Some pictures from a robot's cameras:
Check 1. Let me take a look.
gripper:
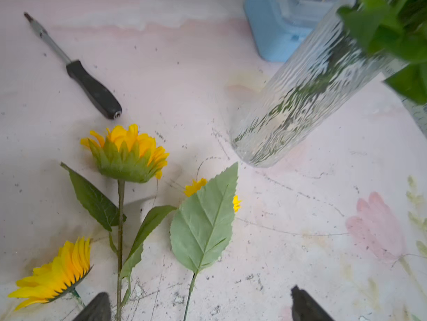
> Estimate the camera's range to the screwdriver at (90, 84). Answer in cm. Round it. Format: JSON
{"estimate_cm": 29}
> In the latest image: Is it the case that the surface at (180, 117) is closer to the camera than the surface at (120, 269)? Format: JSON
{"estimate": false}
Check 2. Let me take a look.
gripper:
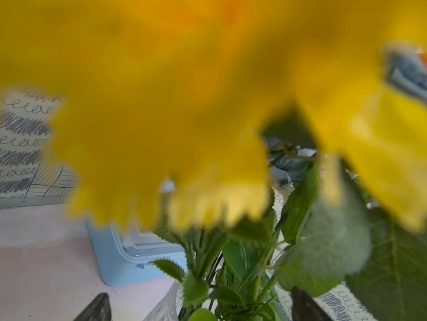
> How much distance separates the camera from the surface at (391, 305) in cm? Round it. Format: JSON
{"estimate_cm": 8}
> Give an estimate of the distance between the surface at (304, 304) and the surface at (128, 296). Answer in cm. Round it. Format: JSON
{"estimate_cm": 35}
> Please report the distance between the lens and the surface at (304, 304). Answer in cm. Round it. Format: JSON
{"estimate_cm": 8}
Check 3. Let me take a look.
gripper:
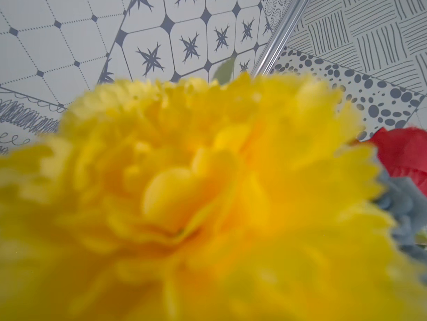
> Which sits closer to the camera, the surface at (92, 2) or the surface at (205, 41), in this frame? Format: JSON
{"estimate": "surface at (92, 2)"}
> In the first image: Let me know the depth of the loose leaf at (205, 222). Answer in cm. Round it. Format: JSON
{"estimate_cm": 25}
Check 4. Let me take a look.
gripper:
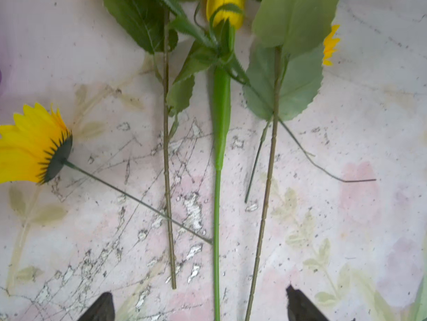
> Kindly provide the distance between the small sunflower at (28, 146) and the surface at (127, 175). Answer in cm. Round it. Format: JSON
{"estimate_cm": 8}
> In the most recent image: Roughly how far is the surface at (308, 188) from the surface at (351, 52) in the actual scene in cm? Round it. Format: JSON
{"estimate_cm": 15}
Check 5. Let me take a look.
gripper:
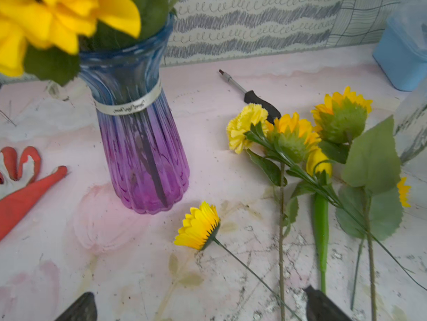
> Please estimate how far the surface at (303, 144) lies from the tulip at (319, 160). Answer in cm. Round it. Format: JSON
{"estimate_cm": 3}
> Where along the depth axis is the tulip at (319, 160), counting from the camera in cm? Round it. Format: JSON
{"estimate_cm": 34}
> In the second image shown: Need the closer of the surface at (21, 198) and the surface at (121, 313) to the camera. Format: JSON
{"estimate": "surface at (121, 313)"}
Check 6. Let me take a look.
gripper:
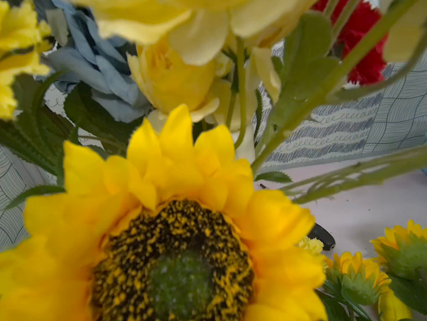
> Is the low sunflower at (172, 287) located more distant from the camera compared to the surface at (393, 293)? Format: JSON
{"estimate": false}
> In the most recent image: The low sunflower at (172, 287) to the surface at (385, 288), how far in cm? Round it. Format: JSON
{"estimate_cm": 37}
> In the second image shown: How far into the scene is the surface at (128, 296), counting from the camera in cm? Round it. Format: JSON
{"estimate_cm": 35}
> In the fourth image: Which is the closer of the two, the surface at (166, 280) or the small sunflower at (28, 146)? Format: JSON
{"estimate": "small sunflower at (28, 146)"}
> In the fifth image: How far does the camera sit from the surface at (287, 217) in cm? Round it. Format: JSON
{"estimate_cm": 30}
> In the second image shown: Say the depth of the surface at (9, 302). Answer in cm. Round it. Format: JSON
{"estimate_cm": 25}
